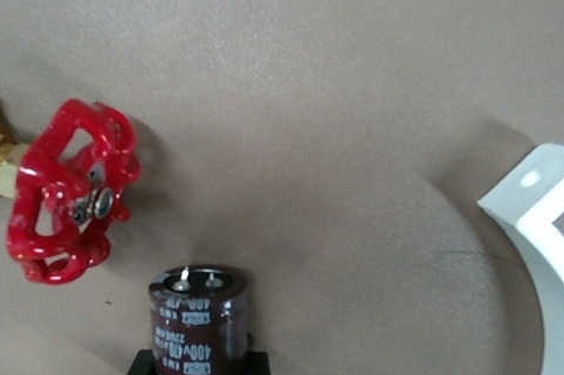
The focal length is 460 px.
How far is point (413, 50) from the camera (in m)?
0.132
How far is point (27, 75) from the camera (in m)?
0.141
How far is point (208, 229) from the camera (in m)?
0.151
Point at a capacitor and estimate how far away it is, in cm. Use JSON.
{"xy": [198, 301], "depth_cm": 13.0}
